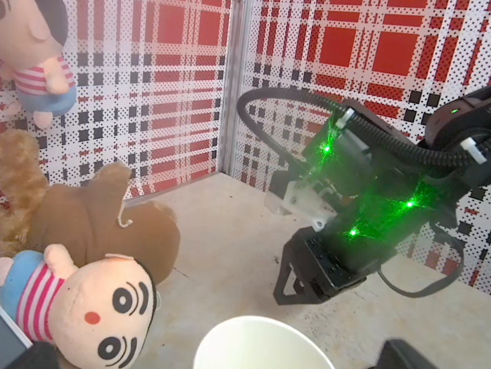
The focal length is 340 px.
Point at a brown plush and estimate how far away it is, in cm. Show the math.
Pixel: (72, 216)
Opposite edges: (0, 189), (178, 248)
Span in the image = sqrt((178 - 0)**2 + (248 - 189)**2) = 188 px
Physical span ~ 24.5 cm
Distance = focal length * physical span / span in the image = 340 * 24.5 / 188 = 44.3 cm
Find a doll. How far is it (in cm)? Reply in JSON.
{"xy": [22, 13], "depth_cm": 41.4}
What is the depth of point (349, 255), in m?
0.34
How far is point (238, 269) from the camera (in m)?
0.56
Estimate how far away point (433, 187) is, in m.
0.28
